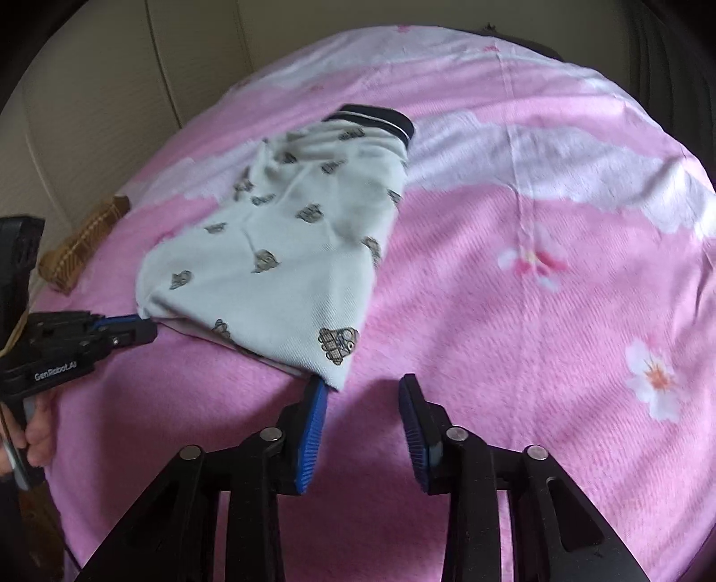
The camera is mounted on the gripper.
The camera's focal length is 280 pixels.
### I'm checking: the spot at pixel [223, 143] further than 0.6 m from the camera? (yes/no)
no

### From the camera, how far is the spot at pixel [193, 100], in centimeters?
About 114.0 cm from the camera.

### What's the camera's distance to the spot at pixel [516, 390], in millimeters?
Somewhere near 120 mm.

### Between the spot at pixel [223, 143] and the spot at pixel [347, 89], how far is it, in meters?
Somewhere around 0.233 m.

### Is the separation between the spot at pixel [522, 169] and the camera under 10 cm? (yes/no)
no

